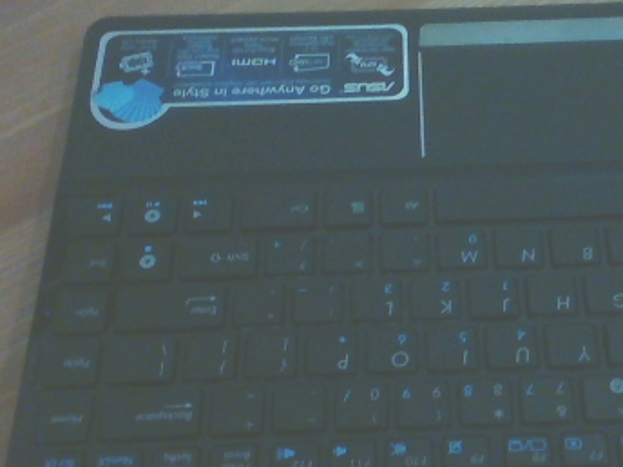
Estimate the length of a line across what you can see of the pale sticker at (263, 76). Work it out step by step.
Physical span ≈ 10.7 cm
Endpoints: (92, 80), (407, 73)
Apparent span = √((407 − 92)² + (80 − 73)²) = 315 px
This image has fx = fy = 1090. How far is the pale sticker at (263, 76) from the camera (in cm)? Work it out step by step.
Depth = focal length × physical span / apparent span = 1090 × 10.7 / 315 = 37.0 cm
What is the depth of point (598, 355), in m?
0.323
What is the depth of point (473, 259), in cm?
33.7
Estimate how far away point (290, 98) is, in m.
0.369
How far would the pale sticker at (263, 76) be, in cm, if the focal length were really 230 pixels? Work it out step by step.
Depth = focal length × physical span / apparent span = 230 × 10.7 / 315 = 7.8 cm
